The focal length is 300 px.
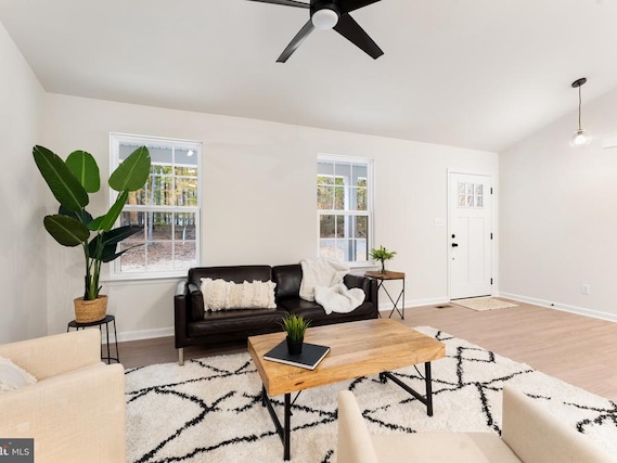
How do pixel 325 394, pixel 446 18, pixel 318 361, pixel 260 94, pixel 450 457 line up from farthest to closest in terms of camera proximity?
pixel 260 94, pixel 446 18, pixel 325 394, pixel 318 361, pixel 450 457

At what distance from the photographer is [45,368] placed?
158 cm

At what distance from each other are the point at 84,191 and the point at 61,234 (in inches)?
14.8

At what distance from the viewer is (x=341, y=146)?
4.32 meters

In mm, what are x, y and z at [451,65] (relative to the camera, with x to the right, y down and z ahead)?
(1525, -1769, 3255)

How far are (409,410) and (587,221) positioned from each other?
4.22m

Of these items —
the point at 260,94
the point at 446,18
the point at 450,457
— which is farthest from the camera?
the point at 260,94

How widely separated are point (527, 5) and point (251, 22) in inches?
94.9

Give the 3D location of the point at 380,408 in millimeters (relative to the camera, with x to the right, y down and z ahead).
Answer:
(471, 1165, 2006)

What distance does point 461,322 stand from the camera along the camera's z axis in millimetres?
3899

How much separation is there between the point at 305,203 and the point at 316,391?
8.02 ft

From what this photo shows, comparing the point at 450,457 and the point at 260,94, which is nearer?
the point at 450,457

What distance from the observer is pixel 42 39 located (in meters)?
2.43

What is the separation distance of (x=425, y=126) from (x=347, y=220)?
1752 millimetres

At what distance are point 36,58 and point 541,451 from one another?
13.4 feet

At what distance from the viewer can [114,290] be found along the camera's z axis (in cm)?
324

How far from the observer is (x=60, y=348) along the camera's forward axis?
1645 mm

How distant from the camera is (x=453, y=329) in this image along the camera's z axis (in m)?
3.64

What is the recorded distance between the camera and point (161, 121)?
3.43m

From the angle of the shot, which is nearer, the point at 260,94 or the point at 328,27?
the point at 328,27

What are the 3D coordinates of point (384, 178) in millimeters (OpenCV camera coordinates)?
(1143, -801, 4593)

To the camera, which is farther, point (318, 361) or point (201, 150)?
point (201, 150)

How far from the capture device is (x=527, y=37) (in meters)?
3.02
